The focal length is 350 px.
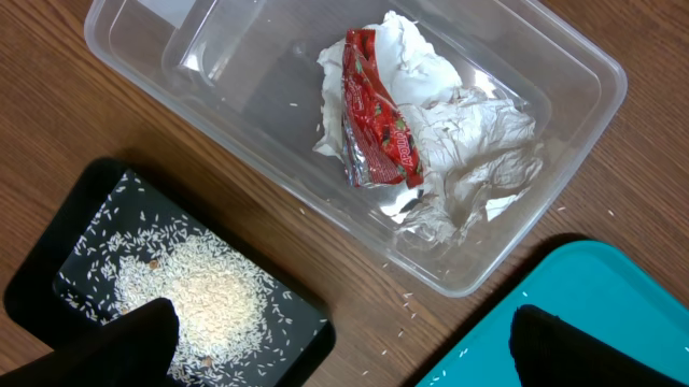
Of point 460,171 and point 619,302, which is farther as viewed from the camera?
point 619,302

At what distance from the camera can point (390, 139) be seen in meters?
0.28

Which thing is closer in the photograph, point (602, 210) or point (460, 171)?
point (460, 171)

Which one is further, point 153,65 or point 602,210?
point 602,210

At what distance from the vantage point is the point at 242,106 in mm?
327

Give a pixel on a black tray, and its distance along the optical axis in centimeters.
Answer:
[65, 258], 34.8 centimeters

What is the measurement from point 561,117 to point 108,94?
1.302 ft

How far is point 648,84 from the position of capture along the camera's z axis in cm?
31.4

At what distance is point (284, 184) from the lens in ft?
0.77

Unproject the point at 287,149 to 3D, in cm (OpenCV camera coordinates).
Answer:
(-5.4, -4.2, 32.9)

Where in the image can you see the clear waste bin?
(560,65)

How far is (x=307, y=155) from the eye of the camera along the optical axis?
0.33 m

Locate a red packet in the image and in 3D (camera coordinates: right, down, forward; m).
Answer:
[377, 129], at (0.025, -0.052, 0.280)

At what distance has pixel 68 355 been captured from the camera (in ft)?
0.20

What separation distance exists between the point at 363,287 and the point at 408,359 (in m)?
0.09

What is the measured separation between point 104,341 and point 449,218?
260 millimetres

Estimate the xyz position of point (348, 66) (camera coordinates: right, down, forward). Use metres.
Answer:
(0.002, -0.097, 0.264)

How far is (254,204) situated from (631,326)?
0.39 m

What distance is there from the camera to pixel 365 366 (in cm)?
35.6

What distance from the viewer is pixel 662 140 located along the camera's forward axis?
1.048 ft
